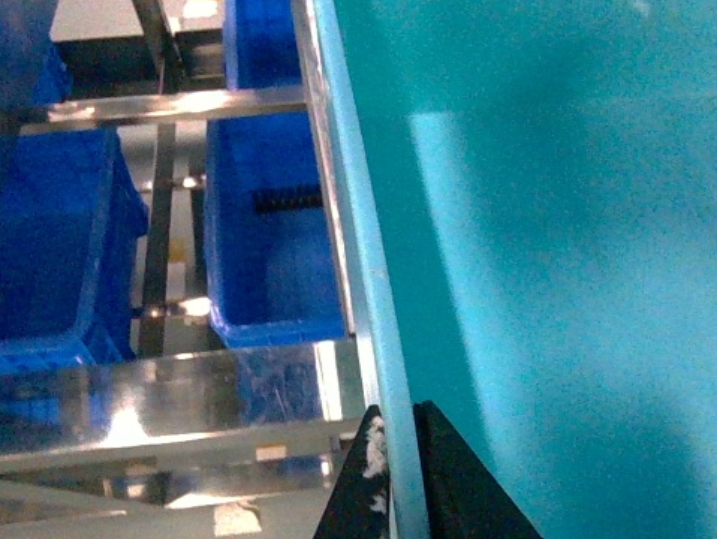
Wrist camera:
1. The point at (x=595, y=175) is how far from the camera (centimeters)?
About 22 centimeters.
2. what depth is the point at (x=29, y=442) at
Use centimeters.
About 24 centimeters.
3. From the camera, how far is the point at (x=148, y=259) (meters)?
About 0.82 meters.
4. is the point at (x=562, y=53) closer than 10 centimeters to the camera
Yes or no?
No.
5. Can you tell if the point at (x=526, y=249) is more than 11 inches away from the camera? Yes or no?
No.
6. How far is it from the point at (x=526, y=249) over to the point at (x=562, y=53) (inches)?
About 3 inches.
